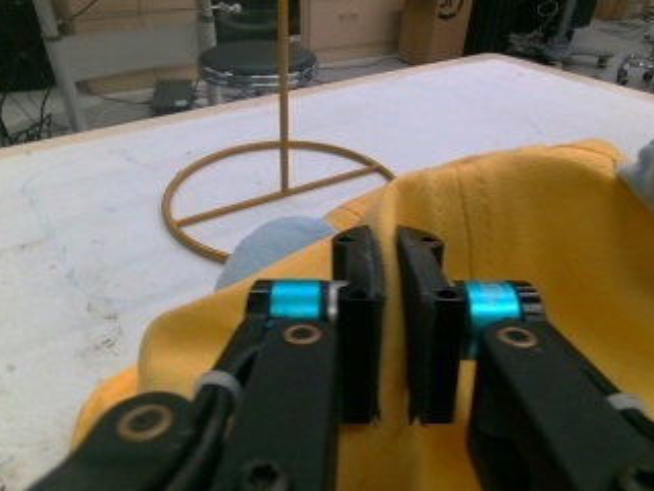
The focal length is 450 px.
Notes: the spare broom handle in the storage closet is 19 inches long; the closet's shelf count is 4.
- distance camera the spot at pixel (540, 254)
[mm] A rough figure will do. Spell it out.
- One hundred fifty millimetres
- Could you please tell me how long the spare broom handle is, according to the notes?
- 19 inches
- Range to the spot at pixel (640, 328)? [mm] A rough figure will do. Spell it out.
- One hundred thirty-nine millimetres
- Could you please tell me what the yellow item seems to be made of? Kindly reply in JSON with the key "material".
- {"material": "fabric"}
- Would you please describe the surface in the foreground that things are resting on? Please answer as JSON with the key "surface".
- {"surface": "white tabletop with some marks on it"}
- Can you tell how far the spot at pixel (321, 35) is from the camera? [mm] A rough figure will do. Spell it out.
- Two thousand seven hundred ninety millimetres
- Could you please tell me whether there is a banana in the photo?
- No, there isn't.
